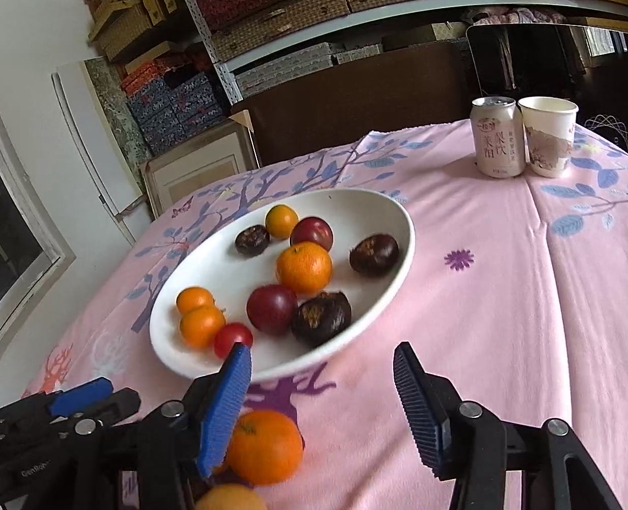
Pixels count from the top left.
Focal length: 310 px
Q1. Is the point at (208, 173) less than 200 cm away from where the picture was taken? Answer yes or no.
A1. yes

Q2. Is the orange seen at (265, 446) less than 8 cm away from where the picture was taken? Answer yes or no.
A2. no

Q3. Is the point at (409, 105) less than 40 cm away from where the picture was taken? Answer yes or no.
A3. no

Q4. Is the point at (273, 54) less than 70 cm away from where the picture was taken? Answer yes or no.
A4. no

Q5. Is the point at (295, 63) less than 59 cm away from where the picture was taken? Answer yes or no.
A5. no

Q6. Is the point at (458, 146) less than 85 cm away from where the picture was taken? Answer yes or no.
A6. yes

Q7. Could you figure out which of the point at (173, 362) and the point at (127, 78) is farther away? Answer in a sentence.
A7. The point at (127, 78) sits farther back.

